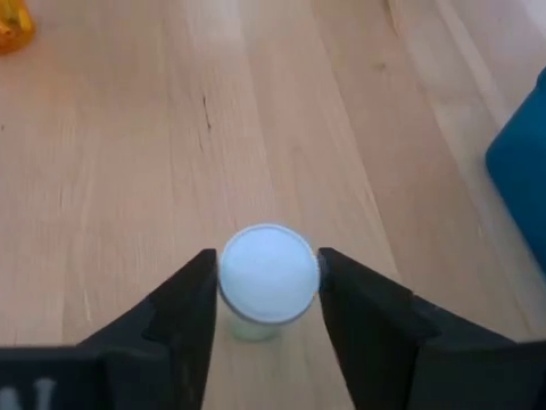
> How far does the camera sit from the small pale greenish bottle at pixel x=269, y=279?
0.093 m.
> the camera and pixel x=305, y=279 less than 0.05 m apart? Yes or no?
No.
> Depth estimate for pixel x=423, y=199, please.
0.185 m.
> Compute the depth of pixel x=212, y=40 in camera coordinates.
0.217 m.
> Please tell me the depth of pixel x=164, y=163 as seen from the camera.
0.176 m.
